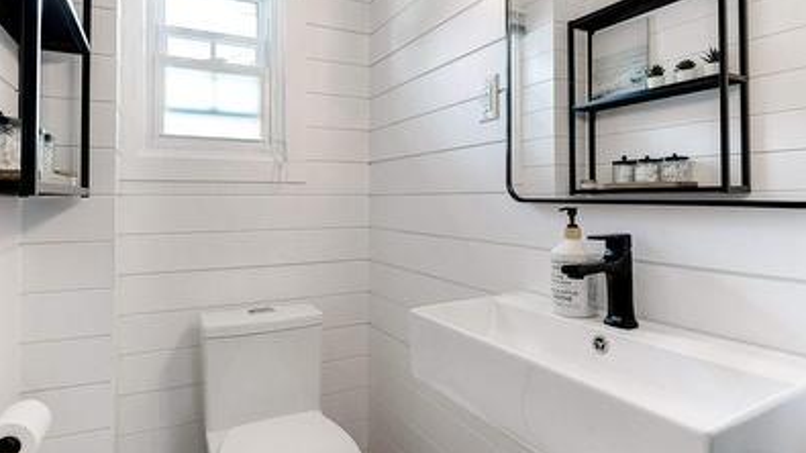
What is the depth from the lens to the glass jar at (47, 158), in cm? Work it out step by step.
Edge pixels: (46, 130), (48, 179)
Real size across the view ≈ 10.8 cm
Size in pixels = √((48 - 46)² + (179 - 130)²) = 49 px
Focal length ≈ 480 px
Depth = focal length · real size / size in pixels = 480 · 10.8 / 49 = 105.8 cm
